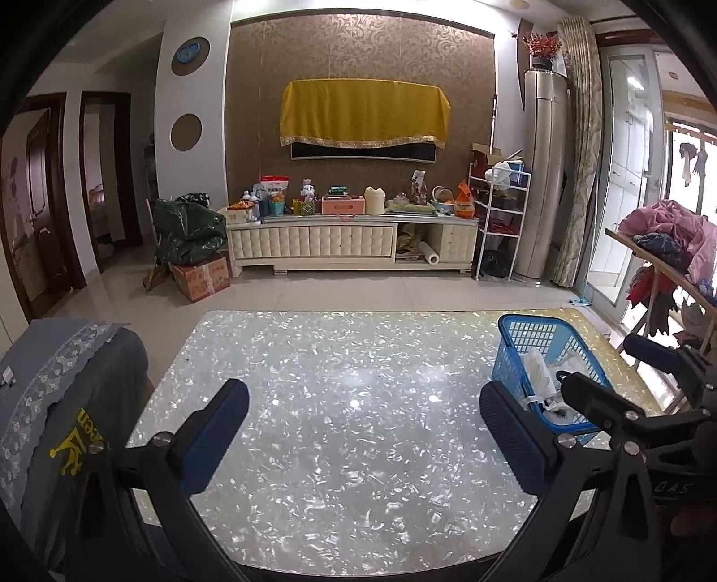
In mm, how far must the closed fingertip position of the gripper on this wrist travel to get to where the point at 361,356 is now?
412

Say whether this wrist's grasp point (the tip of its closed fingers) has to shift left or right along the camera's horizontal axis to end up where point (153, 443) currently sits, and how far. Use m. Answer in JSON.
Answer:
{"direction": "left", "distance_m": 0.064}

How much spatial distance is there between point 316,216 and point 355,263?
393 millimetres

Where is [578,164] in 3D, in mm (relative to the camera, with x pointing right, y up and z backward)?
(1575, 984, -1342)

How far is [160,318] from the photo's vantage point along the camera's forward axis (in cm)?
131.2

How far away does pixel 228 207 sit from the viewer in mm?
1492

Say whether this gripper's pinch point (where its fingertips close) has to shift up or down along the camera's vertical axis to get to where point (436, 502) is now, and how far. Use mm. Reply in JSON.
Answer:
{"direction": "down", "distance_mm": 233}

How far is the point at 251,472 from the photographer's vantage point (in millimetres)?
306

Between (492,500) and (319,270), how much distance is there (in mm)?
1715

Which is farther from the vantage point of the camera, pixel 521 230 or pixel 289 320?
pixel 521 230

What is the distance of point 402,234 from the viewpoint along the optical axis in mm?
1871

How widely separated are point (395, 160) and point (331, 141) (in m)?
0.459

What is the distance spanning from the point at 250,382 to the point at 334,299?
1098 millimetres

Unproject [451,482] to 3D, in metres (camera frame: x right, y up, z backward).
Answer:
(0.123, -0.254, -0.303)

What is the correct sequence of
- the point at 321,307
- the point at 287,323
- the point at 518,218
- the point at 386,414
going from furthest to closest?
the point at 518,218, the point at 321,307, the point at 287,323, the point at 386,414

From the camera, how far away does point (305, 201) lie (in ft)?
5.041

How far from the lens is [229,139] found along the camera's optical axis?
158.6 cm

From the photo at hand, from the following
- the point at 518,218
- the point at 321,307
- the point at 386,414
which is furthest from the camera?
the point at 518,218

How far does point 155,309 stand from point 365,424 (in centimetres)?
166.9

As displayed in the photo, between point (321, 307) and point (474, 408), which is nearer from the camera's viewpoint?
point (474, 408)

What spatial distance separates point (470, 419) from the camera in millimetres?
398

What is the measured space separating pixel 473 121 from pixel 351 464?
2.150m

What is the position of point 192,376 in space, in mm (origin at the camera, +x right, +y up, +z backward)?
(-334, -151, -447)

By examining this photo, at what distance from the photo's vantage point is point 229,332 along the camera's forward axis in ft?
1.890

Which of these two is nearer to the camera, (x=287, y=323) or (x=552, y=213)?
(x=287, y=323)

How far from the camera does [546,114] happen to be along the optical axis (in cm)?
124.3

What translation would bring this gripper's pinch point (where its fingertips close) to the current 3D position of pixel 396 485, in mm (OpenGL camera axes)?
(46, -215, -175)
